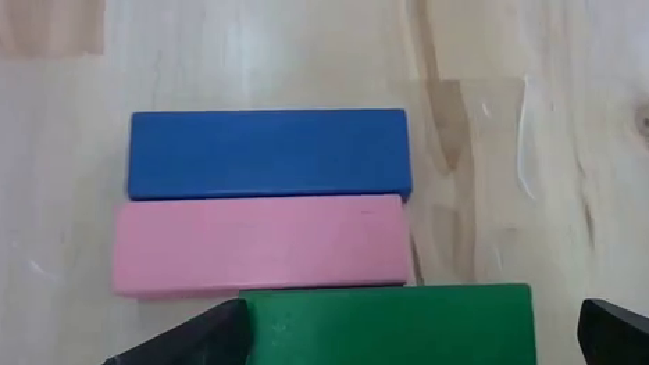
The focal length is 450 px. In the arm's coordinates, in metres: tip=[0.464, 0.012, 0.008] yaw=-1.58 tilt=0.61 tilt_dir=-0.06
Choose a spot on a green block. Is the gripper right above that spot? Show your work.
Green block: at (416, 335)
Going straight down, the gripper lands at: (422, 325)
Error right in the picture ≈ -0.001 m
Error up in the picture ≈ -0.003 m
Picture right, in the arm's axes = (cos(yaw), sin(yaw)) = (cos(-1.58), sin(-1.58)) = (-0.009, -1.000)
Picture up, in the arm's axes = (-sin(yaw), cos(yaw)) = (1.000, -0.009)
Move = error right · picture right + error up · picture up = -0.001 · (-0.009, -1.000) + (-0.003) · (1.000, -0.009) = (-0.003, 0.001) m
New position = tip + move = (0.464, 0.012) + (-0.003, 0.001) = (0.461, 0.013) m
Distance to move = √((-0.003)² + 0.001²) = 0.003 m
Lined up (within 0.02 m)? 0.003 < 0.02, so yes
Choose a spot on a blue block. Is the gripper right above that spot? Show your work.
Blue block: at (325, 151)
Going straight down, the gripper lands at: (422, 325)
Error right in the picture ≈ -0.025 m
Error up in the picture ≈ 0.045 m
Picture right, in the arm's axes = (cos(yaw), sin(yaw)) = (cos(-1.58), sin(-1.58)) = (-0.009, -1.000)
Picture up, in the arm's axes = (-sin(yaw), cos(yaw)) = (1.000, -0.009)
Move = error right · picture right + error up · picture up = -0.025 · (-0.009, -1.000) + 0.045 · (1.000, -0.009) = (0.045, 0.025) m
New position = tip + move = (0.464, 0.012) + (0.045, 0.025) = (0.509, 0.037) m
Distance to move = √(0.045² + 0.025²) = 0.051 m
Lined up (within 0.02 m)? 0.051 ≥ 0.02, so no
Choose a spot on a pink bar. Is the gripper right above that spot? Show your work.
Pink bar: at (199, 249)
Going straight down, the gripper lands at: (422, 325)
Error right in the picture ≈ -0.055 m
Error up in the picture ≈ 0.017 m
Picture right, in the arm's axes = (cos(yaw), sin(yaw)) = (cos(-1.58), sin(-1.58)) = (-0.009, -1.000)
Picture up, in the arm's axes = (-sin(yaw), cos(yaw)) = (1.000, -0.009)
Move = error right · picture right + error up · picture up = -0.055 · (-0.009, -1.000) + 0.017 · (1.000, -0.009) = (0.017, 0.055) m
New position = tip + move = (0.464, 0.012) + (0.017, 0.055) = (0.481, 0.067) m
Distance to move = √(0.017² + 0.055²) = 0.058 m
Lined up (within 0.02 m)? 0.058 ≥ 0.02, so no
